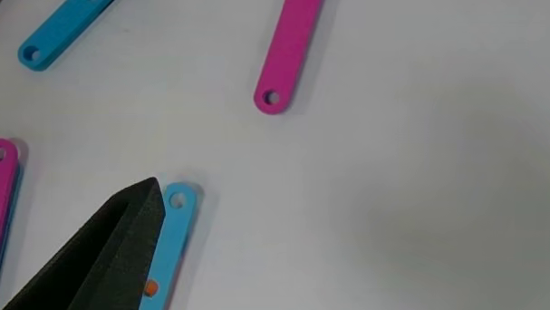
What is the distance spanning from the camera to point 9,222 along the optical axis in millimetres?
358

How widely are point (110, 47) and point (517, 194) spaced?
0.26 meters

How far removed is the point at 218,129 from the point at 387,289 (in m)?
0.13

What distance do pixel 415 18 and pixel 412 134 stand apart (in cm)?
7.2

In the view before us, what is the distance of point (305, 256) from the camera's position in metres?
0.33

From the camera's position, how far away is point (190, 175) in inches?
13.72

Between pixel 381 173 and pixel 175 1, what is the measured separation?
16.5cm

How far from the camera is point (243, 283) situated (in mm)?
327

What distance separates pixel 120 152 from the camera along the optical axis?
1.178 ft

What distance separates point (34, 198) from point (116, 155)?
0.175 feet

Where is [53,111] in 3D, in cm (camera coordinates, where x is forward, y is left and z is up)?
(37.2, 12.9, 2.5)

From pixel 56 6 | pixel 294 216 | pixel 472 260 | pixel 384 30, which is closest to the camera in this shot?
pixel 472 260

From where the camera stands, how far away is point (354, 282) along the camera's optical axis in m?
0.32

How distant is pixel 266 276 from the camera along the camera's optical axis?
12.84 inches

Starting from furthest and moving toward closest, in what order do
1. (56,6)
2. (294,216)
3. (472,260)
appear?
(56,6) → (294,216) → (472,260)

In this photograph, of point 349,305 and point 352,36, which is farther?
point 352,36

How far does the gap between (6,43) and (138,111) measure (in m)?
0.10

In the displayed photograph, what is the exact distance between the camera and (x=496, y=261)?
1.012 ft

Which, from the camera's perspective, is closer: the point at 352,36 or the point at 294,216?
the point at 294,216

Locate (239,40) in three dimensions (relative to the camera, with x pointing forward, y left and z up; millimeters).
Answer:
(367, 20, 68)

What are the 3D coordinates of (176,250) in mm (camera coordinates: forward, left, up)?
(328, 53, -53)

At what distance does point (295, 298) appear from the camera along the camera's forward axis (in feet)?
1.05

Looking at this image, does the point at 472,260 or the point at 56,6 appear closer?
the point at 472,260
